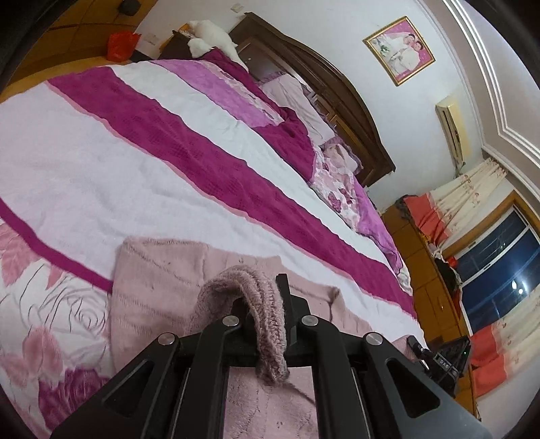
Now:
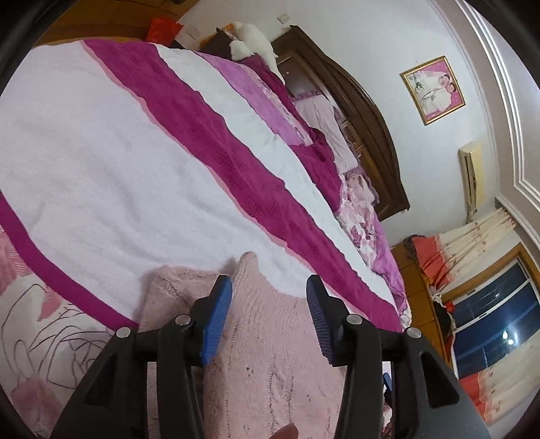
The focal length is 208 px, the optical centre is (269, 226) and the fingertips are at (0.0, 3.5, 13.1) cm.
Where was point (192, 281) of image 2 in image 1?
[153, 246]
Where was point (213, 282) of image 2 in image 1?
[171, 246]
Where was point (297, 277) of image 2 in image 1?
[260, 240]
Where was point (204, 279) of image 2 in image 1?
[163, 245]
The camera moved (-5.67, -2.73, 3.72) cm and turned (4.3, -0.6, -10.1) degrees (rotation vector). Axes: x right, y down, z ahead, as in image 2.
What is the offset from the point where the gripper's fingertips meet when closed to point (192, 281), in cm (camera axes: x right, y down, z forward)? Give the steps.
In image 1: (153, 246)
Lens distortion: too large to triangulate
Estimated depth ≈ 14.3 cm
Right of the camera ≈ -5.8 cm
Down from the camera ≈ 4.1 cm
From the fingertips = (right, down, depth) - fingertips = (-5.8, 4.1, 14.3) - (0.0, 3.5, 13.1) = (-5.8, 0.6, 1.2) cm
Would closing now pinch that exact spot? no
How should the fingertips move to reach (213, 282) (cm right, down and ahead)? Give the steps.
In image 1: (171, 246)
Lens distortion: too large to triangulate
Estimated depth ≈ 15.9 cm
Right of the camera ≈ -4.6 cm
Down from the camera ≈ 4.5 cm
From the fingertips = (right, down, depth) - fingertips = (-4.6, 4.5, 15.9) - (0.0, 3.5, 13.1) = (-4.6, 1.0, 2.8) cm
Would closing now pinch that exact spot? no
